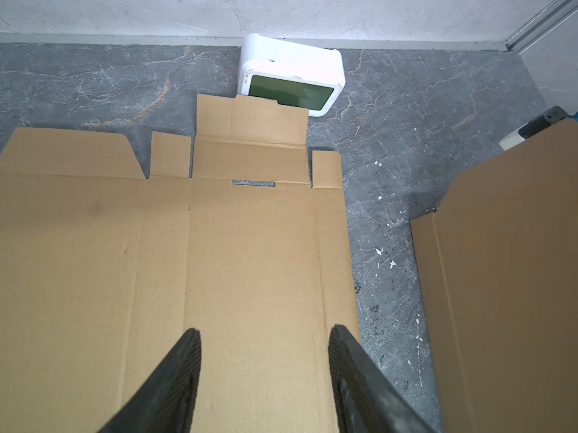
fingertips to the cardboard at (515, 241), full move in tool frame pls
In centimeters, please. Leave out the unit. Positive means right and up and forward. [22.6, -3.7, 11.6]
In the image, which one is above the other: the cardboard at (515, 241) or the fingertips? The cardboard at (515, 241)
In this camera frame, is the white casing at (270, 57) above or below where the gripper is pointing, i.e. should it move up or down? up
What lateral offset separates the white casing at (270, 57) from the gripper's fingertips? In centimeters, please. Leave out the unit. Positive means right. 0.9
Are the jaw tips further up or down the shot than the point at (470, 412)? Up
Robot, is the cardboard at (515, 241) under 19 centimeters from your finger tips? No
